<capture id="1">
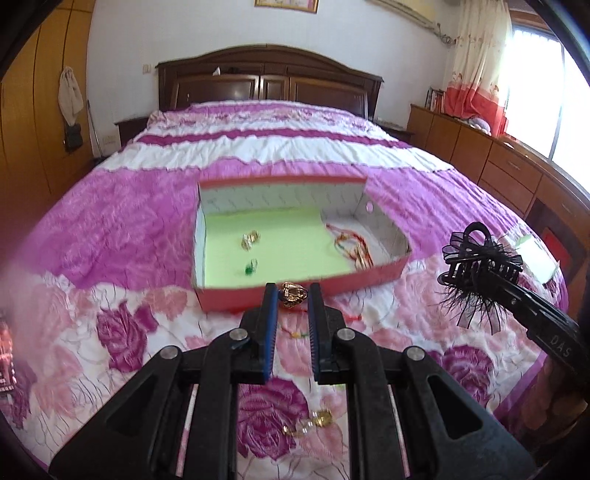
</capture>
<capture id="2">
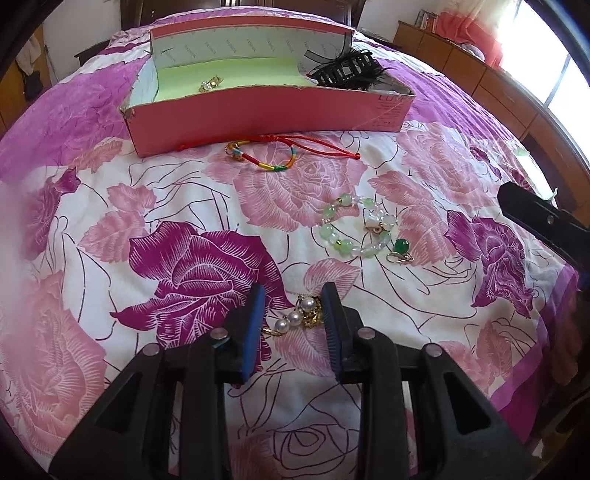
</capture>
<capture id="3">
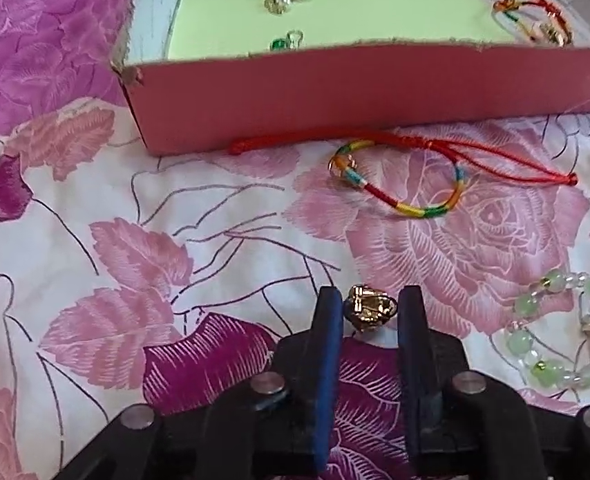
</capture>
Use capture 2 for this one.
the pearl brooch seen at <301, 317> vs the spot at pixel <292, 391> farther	the pearl brooch seen at <301, 317>
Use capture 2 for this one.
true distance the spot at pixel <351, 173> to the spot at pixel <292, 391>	14.8 centimeters
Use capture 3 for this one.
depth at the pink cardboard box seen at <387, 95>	14.9 centimeters
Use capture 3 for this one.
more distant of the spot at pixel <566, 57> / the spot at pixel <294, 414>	the spot at pixel <566, 57>
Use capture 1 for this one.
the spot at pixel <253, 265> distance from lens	29.5 centimeters
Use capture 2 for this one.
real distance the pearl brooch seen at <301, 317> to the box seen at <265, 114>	14.2 centimeters
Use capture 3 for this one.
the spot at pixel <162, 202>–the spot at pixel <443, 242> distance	10.3 centimeters
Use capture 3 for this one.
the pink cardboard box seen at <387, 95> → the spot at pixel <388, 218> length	4.6 centimeters
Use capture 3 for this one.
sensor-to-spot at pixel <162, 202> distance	15.3 centimeters
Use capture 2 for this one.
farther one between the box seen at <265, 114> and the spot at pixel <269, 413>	the box seen at <265, 114>
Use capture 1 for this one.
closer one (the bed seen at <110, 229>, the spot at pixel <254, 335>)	the spot at pixel <254, 335>
